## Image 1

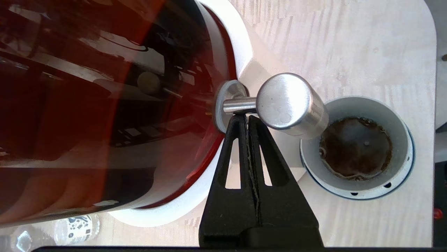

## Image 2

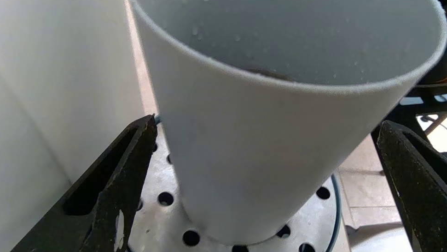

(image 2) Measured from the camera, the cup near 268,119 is 6 centimeters away.
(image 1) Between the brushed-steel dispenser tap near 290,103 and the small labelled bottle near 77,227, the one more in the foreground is the brushed-steel dispenser tap.
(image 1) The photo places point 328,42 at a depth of 35 centimeters.
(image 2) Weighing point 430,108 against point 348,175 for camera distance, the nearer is point 430,108.
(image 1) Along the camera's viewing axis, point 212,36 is 14 centimeters out.
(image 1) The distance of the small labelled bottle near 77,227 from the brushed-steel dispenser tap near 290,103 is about 65 centimeters.
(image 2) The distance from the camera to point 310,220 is 15 centimeters.
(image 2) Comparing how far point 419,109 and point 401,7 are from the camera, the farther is point 419,109.
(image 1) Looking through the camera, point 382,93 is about 31 centimeters away.
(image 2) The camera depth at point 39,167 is 8 centimeters.
